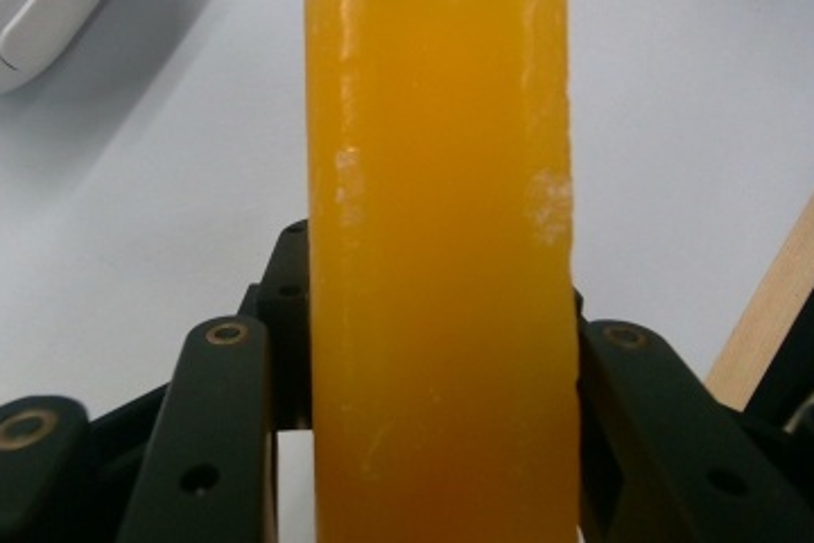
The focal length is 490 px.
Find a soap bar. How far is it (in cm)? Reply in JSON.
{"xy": [444, 311], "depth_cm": 6.9}
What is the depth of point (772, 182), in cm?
19.9
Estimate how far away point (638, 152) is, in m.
0.198
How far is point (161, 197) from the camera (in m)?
0.190
